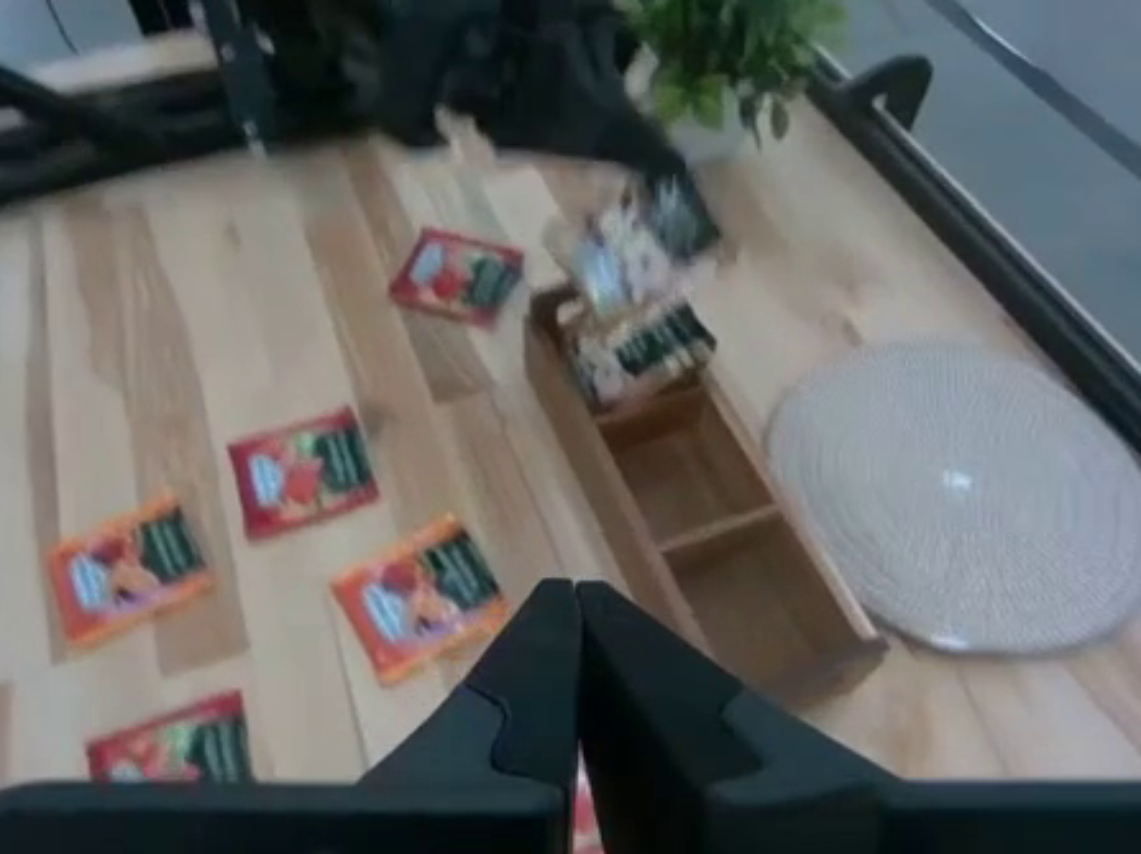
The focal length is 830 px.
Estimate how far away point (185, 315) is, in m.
0.54
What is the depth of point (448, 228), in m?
0.57
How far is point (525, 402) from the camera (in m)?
0.49
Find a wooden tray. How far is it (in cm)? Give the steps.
Location: (727, 574)
Edges: (610, 544), (757, 447)
Apparent size = sqrt((757 - 610)**2 + (544 - 447)**2) = 176 px
True size ~ 8.6 cm
Depth = focal length * true size / apparent size = 830 * 8.6 / 176 = 40.6 cm
